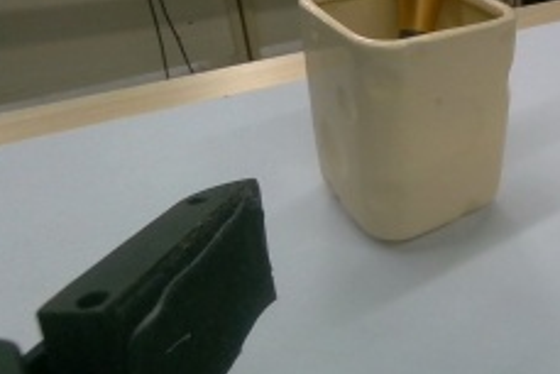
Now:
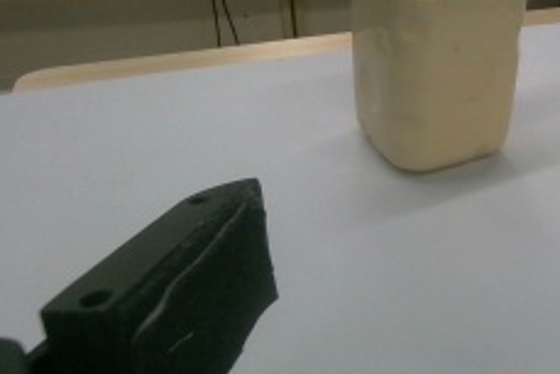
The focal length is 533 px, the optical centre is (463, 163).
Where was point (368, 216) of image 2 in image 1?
[345, 308]
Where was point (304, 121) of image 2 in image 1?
[259, 178]
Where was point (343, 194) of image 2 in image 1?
[313, 279]
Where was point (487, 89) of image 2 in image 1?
[476, 139]
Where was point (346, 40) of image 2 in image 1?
[301, 67]
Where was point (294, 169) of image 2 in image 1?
hidden
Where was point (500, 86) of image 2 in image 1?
[489, 134]
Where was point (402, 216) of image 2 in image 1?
[386, 304]
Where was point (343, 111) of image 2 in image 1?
[304, 161]
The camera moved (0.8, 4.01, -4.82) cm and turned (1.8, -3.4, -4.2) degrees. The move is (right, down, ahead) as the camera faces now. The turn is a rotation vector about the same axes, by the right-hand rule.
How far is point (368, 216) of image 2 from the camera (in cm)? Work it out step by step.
Same point in image 1: (345, 308)
Lens distortion: small
With the camera's turn undone = (345, 308) rotated by (-1.8, 3.4, 4.2) degrees = (366, 316)
Shift in y = 316 - 216 = 100 px
Pixels from centre = 316 - 163 = 153 px
Depth = (focal length × move down - pixels from centre × move ahead) / shift = (533 × 4.01 - 153 × (-4.82)) / 100 = (2137.33 - (-737.46)) / 100 = 2874.79 / 100 = 28.7 cm
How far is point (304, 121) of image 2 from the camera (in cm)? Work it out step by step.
Same point in image 1: (259, 178)
Lens distortion: small
With the camera's turn undone = (259, 178) rotated by (-1.8, 3.4, 4.2) degrees = (293, 181)
Shift in y = 181 - 121 = 60 px
Pixels from centre = 181 - 163 = 18 px
Depth = (focal length × move down - pixels from centre × move ahead) / shift = (533 × 4.01 - 18 × (-4.82)) / 60 = (2137.33 - (-86.76)) / 60 = 2224.09 / 60 = 37.1 cm
